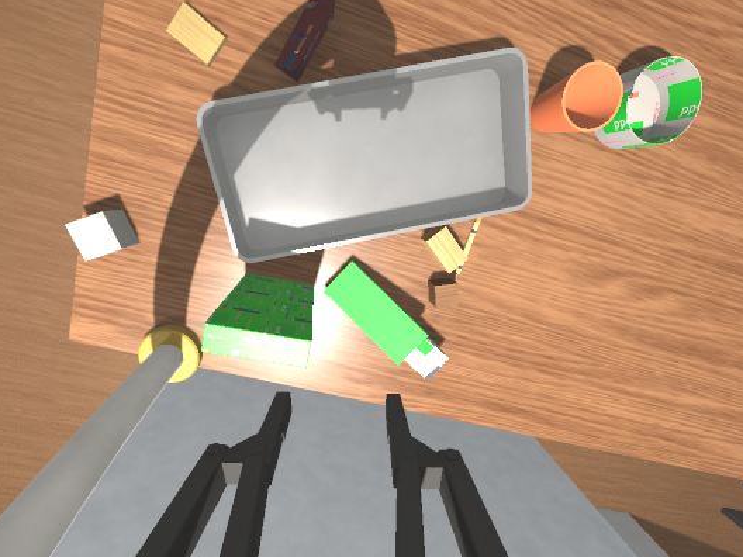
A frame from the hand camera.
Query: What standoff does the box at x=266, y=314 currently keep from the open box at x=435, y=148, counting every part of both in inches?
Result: 1.3
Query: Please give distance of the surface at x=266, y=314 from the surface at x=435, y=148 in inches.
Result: 13.2
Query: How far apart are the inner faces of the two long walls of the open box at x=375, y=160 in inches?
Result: 7.3
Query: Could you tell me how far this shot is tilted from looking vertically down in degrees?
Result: 17
